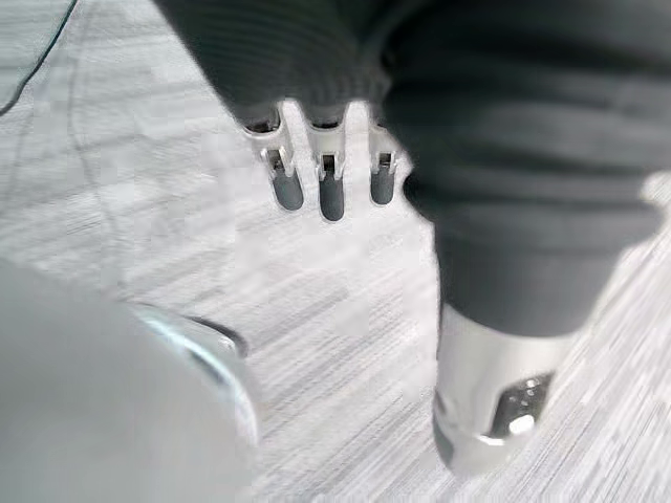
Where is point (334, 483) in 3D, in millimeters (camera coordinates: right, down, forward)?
(-19, 442, 630)

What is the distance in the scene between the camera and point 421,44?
43 mm

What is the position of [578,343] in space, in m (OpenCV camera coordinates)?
(0.840, 0.296, 1.141)

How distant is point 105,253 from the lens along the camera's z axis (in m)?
0.47

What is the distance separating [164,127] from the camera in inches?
20.49

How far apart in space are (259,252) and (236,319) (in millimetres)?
126

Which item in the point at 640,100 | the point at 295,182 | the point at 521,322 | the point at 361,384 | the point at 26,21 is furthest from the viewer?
the point at 361,384

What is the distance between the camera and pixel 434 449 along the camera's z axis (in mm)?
779

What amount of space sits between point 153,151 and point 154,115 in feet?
0.19

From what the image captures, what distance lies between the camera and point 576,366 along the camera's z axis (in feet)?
3.69

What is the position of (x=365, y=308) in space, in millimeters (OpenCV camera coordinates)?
(46, 105, 696)

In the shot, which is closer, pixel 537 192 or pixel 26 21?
pixel 537 192

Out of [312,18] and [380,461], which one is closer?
[312,18]

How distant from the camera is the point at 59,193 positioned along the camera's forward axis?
45.1cm

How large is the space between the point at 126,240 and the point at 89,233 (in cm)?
4.6

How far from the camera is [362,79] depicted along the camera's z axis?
0.06m

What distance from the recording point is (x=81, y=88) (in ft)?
1.54

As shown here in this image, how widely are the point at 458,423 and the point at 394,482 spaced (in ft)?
2.42

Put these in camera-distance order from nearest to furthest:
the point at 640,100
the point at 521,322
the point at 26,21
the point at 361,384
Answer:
the point at 640,100
the point at 521,322
the point at 26,21
the point at 361,384

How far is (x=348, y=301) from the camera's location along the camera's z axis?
2.210 ft

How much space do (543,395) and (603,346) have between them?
1523mm

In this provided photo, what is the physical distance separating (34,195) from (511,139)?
603 mm
